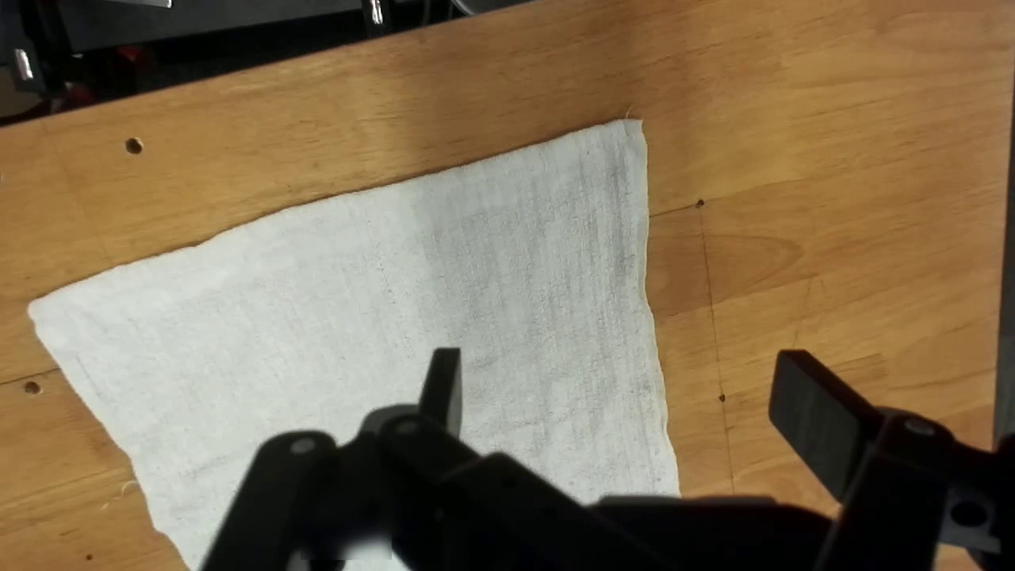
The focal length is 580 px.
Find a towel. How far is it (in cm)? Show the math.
Position in the image: (397, 294)
Opposite edges: (79, 396), (650, 307)
Apparent size = √((650 − 79)² + (396 − 307)²) = 578 px
Real size ≈ 37.6 cm
Distance = focal length × real size / apparent size = 580 × 37.6 / 578 = 37.7 cm
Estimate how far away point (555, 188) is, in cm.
36.7
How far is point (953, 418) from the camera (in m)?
0.47
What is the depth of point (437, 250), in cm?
37.0
